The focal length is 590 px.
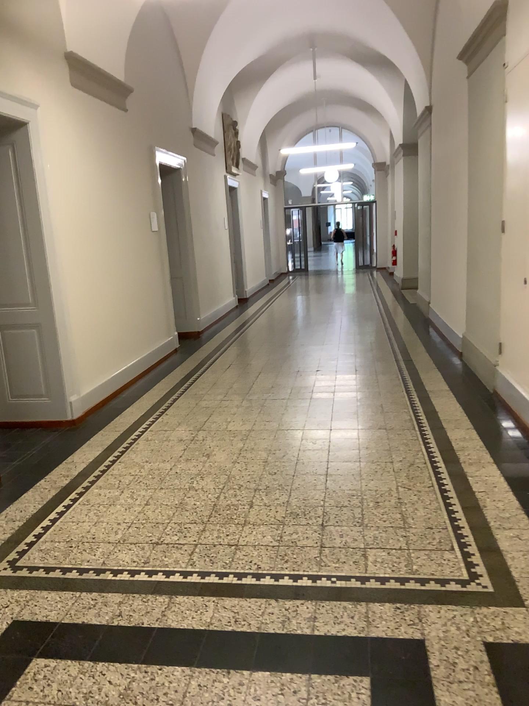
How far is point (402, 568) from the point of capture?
8.35 ft

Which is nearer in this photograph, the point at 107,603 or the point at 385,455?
the point at 107,603

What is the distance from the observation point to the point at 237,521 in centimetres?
303

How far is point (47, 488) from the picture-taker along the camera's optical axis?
358 cm

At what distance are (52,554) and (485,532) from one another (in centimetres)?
207

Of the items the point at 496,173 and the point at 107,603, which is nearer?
the point at 107,603

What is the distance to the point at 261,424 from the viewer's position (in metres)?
4.49

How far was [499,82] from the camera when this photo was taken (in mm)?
4551

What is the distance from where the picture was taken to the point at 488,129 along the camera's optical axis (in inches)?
189

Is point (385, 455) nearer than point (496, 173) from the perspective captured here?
Yes

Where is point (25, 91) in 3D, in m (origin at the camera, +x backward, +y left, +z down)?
(-4.42, 1.82, -1.96)

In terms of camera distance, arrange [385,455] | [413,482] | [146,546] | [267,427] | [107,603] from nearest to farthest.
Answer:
[107,603], [146,546], [413,482], [385,455], [267,427]

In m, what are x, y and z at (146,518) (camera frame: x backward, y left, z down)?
(-3.12, 0.64, 0.89)

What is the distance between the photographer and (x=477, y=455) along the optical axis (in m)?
3.65

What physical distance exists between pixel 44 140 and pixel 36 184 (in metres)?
0.40

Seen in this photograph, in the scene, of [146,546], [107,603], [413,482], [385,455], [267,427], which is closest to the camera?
[107,603]

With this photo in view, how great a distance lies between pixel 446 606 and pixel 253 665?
0.79m

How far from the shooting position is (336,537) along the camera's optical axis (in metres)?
2.82

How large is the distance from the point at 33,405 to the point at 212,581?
286cm

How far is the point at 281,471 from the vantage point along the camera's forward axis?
362 centimetres

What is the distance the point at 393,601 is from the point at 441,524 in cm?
69

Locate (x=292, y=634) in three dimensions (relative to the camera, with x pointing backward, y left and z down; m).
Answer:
(-2.17, -0.10, 1.05)

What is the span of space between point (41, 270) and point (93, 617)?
2.95 metres
